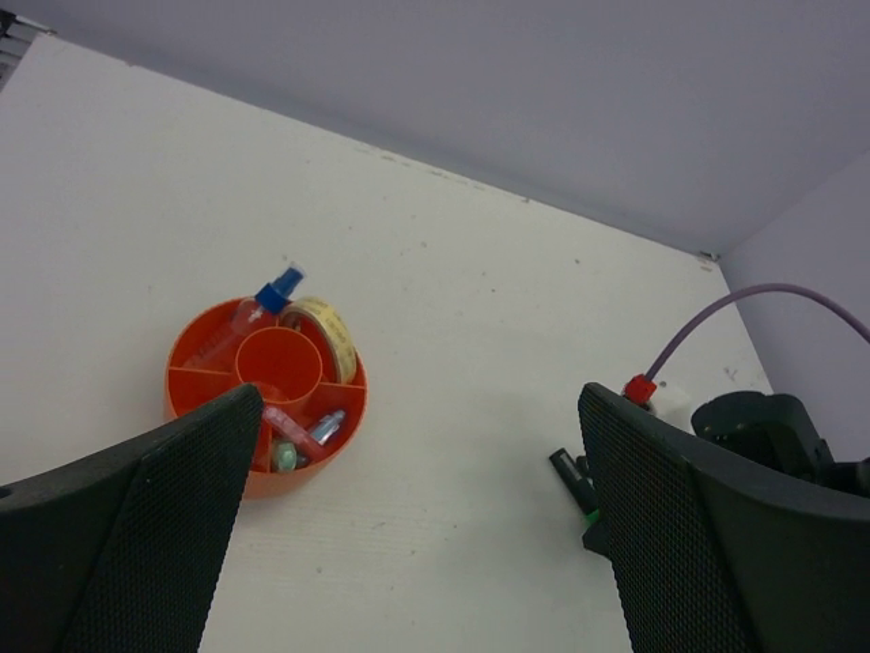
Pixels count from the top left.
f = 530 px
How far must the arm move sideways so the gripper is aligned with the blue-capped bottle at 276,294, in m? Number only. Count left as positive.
0.12
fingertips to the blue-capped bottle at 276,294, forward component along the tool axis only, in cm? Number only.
21
